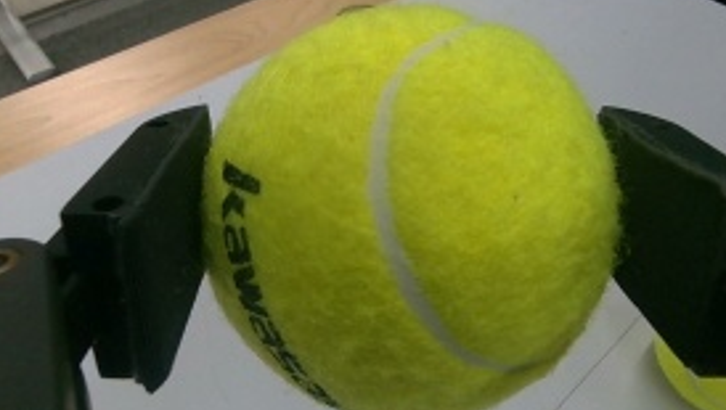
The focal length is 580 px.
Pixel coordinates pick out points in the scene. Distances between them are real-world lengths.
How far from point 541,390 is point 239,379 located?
0.139 meters

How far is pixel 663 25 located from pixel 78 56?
1.421 m

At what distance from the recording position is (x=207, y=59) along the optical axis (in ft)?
1.472

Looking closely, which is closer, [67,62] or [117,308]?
[117,308]

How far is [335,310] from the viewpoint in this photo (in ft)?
0.266

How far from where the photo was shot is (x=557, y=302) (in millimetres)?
83

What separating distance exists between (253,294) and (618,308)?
10.10 inches

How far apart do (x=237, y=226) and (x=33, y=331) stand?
0.033 meters

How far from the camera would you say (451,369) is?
0.271ft

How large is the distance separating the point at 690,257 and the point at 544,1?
0.454 m

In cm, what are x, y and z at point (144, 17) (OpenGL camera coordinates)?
(-61.8, 53.1, -160.3)

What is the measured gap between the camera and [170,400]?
0.838ft

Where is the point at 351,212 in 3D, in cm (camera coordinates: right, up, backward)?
(-0.2, -0.1, -7.7)

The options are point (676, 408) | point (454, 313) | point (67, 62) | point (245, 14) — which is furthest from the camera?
point (67, 62)

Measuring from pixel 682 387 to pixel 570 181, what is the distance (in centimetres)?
21.6

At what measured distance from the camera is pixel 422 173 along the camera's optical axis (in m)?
0.076

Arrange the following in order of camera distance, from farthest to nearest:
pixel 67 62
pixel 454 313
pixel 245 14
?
pixel 67 62, pixel 245 14, pixel 454 313

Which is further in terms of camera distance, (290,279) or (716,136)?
(716,136)

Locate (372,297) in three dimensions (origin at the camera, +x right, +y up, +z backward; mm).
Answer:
(1, -13, -79)

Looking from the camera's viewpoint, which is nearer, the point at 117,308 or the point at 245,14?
the point at 117,308

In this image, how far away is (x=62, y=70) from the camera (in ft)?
4.692

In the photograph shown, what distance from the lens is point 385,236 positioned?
7.6 cm

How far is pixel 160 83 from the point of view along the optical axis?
1.406ft
